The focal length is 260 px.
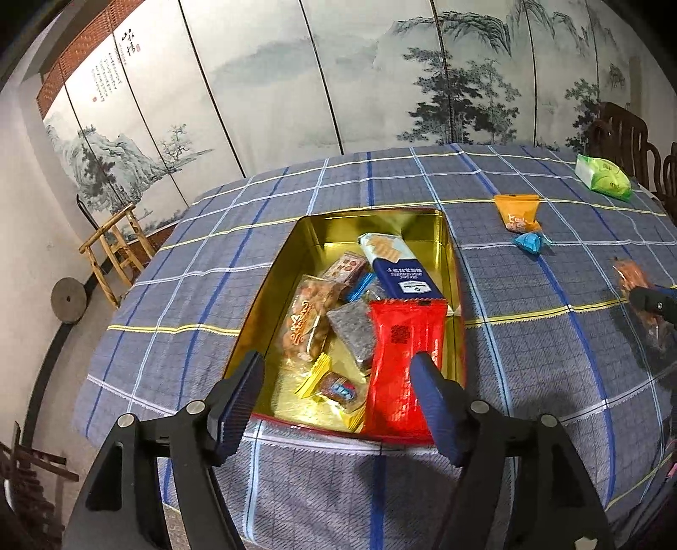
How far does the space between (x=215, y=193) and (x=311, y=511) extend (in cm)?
72.9

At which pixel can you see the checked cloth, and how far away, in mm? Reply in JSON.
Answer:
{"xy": [529, 347], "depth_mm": 185}

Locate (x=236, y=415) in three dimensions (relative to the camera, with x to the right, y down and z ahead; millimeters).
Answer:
(-34, 43, 76)

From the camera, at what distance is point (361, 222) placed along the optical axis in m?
0.305

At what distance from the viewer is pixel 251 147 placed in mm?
1043

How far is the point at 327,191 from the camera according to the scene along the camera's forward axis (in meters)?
0.459

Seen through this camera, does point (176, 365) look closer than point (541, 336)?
No

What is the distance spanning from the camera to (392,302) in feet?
0.655

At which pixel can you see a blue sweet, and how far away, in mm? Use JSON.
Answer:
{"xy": [531, 242], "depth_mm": 238}

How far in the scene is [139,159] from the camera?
1070mm

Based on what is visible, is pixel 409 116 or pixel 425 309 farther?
pixel 409 116

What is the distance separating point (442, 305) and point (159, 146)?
1572mm

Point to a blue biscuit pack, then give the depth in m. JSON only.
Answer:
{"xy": [398, 271], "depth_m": 0.243}

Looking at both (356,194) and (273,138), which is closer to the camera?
(356,194)

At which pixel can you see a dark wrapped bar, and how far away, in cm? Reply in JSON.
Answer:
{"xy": [353, 334], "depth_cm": 21.0}

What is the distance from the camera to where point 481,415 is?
0.067 meters

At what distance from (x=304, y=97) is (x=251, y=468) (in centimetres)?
116.9

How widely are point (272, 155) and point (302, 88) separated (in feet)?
1.145

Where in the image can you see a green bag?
(603, 177)

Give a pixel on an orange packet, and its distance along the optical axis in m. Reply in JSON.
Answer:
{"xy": [517, 210], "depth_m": 0.267}

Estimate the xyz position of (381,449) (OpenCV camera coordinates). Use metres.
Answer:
(0.033, 0.120, 0.164)

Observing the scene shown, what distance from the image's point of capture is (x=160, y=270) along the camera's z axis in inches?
16.88

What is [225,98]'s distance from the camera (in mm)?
849
